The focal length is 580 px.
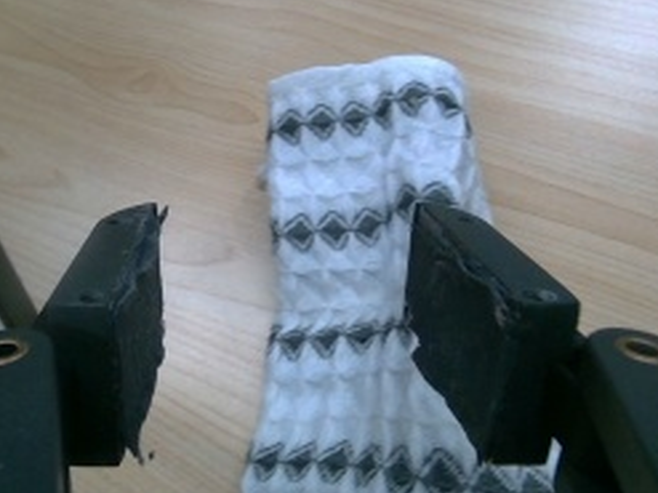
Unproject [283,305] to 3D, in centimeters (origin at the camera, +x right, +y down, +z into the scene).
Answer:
(-1.5, 1.8, 18.2)

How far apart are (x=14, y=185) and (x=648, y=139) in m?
0.24

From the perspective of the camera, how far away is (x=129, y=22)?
10.48 inches

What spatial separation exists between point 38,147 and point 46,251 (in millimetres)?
54

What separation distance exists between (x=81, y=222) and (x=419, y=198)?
131 millimetres

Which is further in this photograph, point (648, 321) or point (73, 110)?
point (73, 110)

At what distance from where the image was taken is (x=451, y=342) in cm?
9.1

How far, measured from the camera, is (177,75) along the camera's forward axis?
0.25m

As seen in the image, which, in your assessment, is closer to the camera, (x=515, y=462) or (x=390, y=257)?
(x=515, y=462)

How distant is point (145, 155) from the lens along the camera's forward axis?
0.23m

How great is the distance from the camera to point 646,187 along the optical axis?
0.698 feet

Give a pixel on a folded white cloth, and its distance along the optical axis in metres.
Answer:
(374, 339), 0.166 metres

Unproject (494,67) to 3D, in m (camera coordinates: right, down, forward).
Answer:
(0.065, -0.072, 0.240)

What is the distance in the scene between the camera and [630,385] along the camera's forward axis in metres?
0.07

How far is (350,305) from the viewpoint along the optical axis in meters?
0.17

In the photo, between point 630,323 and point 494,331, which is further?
point 630,323

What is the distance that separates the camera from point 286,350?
0.573ft

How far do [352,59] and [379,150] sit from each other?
8.0 cm
